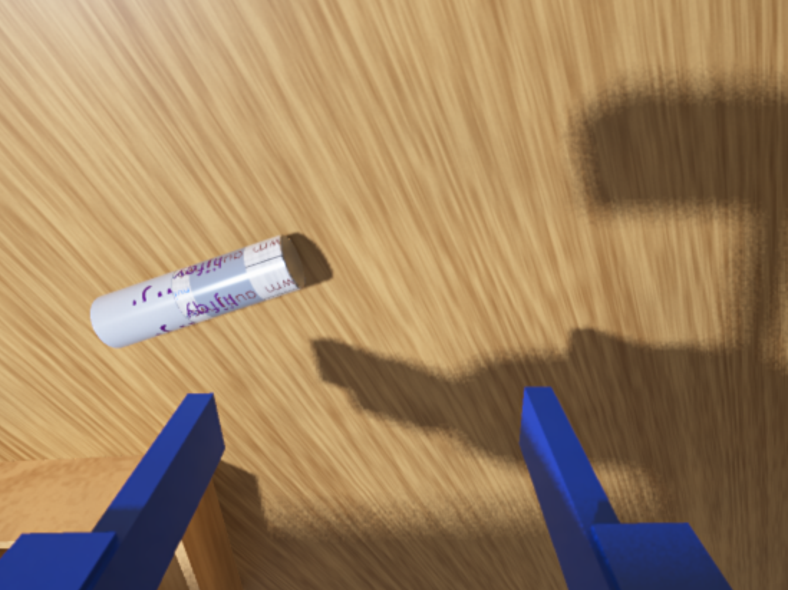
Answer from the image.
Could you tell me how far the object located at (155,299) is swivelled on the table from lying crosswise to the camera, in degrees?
Around 18°
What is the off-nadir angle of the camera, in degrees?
Around 32°
